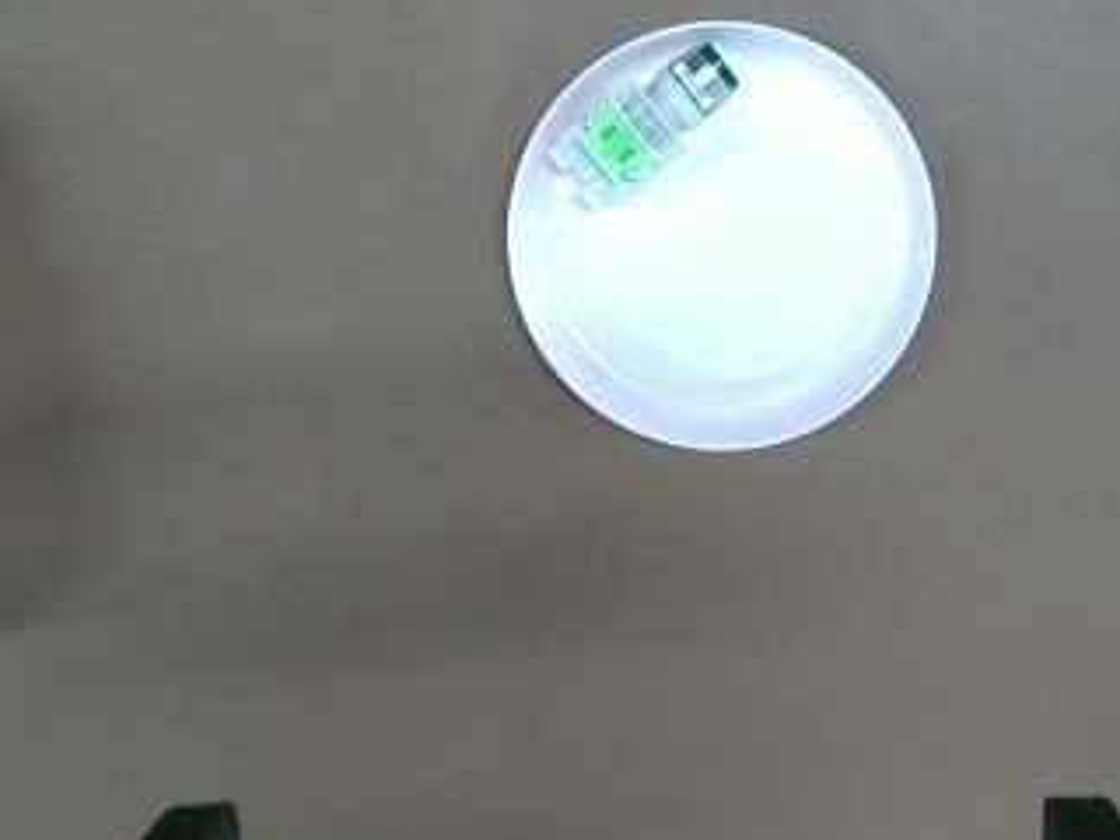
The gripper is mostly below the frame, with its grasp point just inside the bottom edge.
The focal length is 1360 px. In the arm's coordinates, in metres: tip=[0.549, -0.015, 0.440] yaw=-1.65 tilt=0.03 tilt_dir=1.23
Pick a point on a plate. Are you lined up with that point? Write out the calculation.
Plate: at (729, 306)
Spot straight below the gripper: (722, 353)
Offset right in the image ≈ 0.003 m
Offset up in the image ≈ 0.020 m
Image right, in the arm's axes = (cos(yaw), sin(yaw)) = (cos(-1.65), sin(-1.65)) = (-0.079, -0.997)
Image up, in the arm's axes = (-sin(yaw), cos(yaw)) = (0.997, -0.079)
Move = offset right × image right + offset up × image up = 0.003 × (-0.079, -0.997) + 0.020 × (0.997, -0.079) = (0.020, -0.005) m
Target = tip + move = (0.549, -0.015) + (0.020, -0.005) = (0.569, -0.020) m
Length of the move = √(0.020² + (-0.005)²) = 0.021 m
Lined up (within 0.02 m)? 0.021 ≥ 0.02, so no
